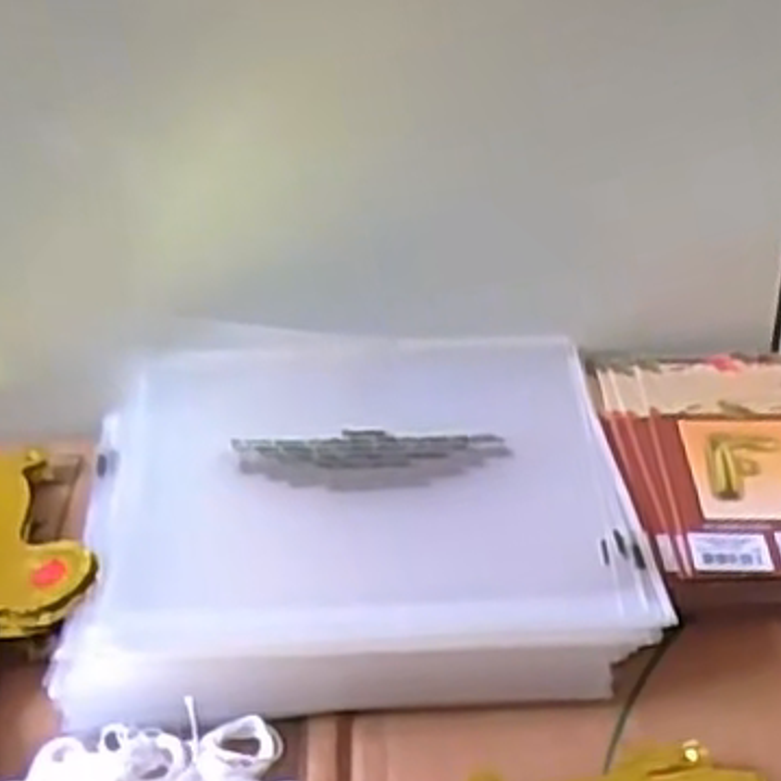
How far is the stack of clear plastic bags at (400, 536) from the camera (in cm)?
58.1
